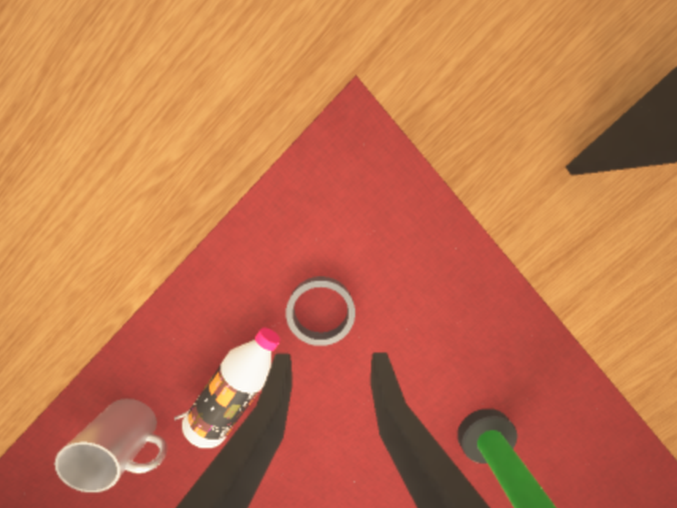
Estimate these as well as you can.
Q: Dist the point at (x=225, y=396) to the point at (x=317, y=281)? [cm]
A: 18
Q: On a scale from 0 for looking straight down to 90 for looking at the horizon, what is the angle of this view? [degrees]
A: 10
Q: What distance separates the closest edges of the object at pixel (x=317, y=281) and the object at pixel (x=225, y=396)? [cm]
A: 2
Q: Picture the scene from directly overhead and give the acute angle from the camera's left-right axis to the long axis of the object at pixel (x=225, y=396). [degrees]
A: 54
